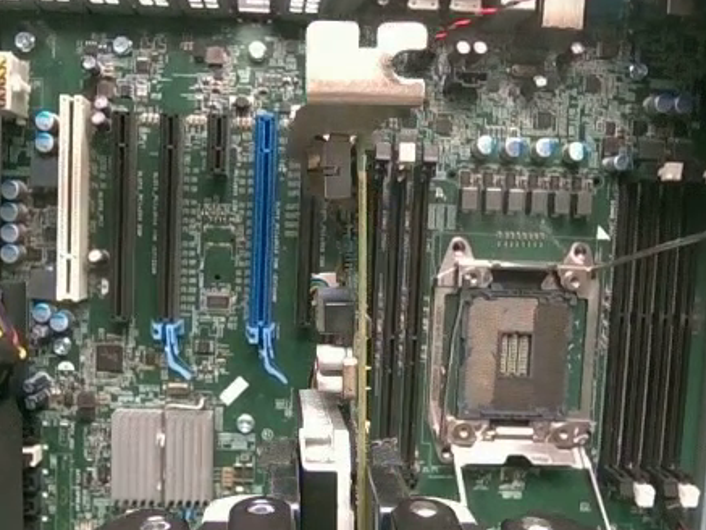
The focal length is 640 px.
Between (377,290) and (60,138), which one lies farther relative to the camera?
(377,290)

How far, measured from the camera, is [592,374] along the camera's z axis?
30.3cm

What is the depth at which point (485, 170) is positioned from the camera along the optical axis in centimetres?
29.1

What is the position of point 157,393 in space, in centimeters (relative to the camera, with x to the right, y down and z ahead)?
(-8.8, 5.8, 27.8)

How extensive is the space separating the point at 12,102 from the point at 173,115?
0.211ft

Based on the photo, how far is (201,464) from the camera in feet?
0.907

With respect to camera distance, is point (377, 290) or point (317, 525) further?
point (377, 290)

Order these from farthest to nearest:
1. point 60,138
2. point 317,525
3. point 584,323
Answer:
point 584,323, point 60,138, point 317,525

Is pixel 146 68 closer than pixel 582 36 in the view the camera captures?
Yes

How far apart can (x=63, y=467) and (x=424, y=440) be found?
0.537 ft

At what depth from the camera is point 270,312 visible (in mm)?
278

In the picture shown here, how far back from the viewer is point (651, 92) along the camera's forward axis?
300 mm

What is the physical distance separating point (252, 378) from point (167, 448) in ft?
0.157

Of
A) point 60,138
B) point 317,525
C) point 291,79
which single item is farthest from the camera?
point 291,79

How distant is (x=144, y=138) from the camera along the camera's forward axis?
0.271 meters

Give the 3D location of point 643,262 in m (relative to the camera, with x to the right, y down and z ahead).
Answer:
(0.130, -0.001, 0.299)

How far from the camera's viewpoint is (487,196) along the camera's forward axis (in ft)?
0.937

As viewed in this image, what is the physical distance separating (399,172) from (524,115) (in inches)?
2.50

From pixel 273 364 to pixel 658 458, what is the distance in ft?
0.606

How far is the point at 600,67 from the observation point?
296 mm

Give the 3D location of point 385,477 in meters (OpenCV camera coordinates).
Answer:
(0.007, 0.044, 0.134)

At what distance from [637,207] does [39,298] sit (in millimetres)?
270

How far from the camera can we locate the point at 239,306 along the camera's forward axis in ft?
0.920
